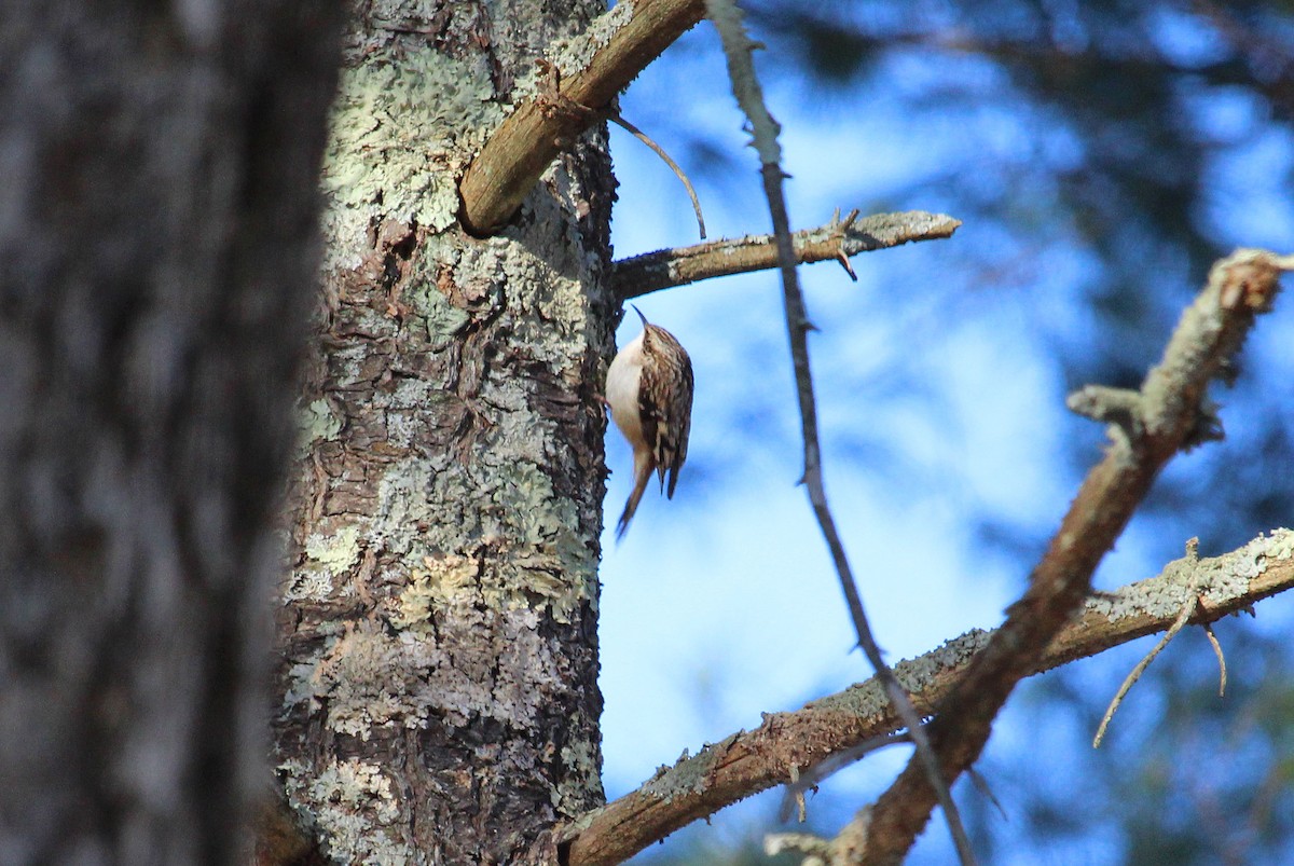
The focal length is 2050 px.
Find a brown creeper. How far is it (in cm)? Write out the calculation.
Position in the image: (651, 408)
Edge pixels: (620, 537), (646, 317)
Apparent size = sqrt((646 - 620)^2 + (537 - 317)^2) = 222 px
Real size: about 11.7 cm
Depth = focal length * real size / apparent size = 2050 * 11.7 / 222 = 108.0 cm
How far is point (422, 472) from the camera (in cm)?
68.4
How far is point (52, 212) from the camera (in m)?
0.426
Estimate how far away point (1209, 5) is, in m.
1.036
